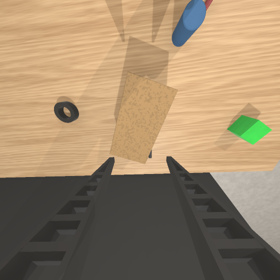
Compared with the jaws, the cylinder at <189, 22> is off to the right.
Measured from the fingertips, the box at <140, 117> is 103 millimeters away.
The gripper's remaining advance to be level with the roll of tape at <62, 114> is 203 millimeters.
